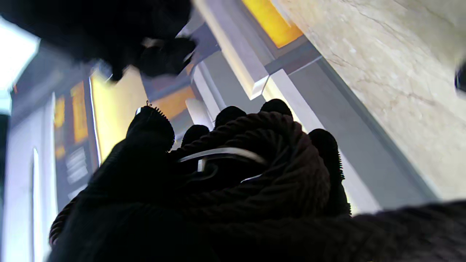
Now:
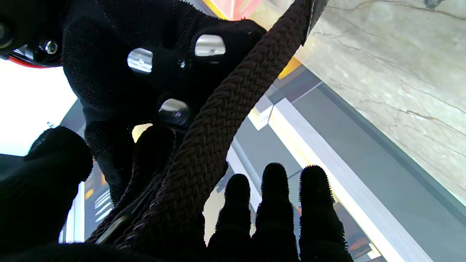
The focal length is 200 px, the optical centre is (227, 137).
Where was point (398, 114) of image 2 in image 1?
[397, 97]
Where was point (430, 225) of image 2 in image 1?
[398, 202]
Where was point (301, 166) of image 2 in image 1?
hidden
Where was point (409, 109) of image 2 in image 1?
[412, 92]
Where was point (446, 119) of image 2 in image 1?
[450, 105]
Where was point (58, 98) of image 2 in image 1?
[18, 39]
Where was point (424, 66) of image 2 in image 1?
[450, 47]
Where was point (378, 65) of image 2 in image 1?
[396, 42]
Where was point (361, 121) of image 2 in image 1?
[353, 101]
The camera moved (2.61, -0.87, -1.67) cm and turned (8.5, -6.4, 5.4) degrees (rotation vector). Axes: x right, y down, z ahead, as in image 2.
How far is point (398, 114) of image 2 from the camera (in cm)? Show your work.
Match in image 1: (397, 97)
Lens distortion: small
With the camera's turn undone = (397, 97) rotated by (-8.5, 6.4, -5.4) degrees = (431, 106)
Parallax in x = 431 - 398 = 33 px
Pixels from centre = 431 - 227 = 204 px
Depth = (focal length * move right - pixels from centre * move ahead) / parallax = (200 * 2.61 - 204 * (-1.67)) / 33 = (522 - (-340.68)) / 33 = 862.68 / 33 = 26.1 cm
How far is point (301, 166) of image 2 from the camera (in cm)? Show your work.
Match in image 1: hidden, so can't triangulate
Depth: about 40.9 cm
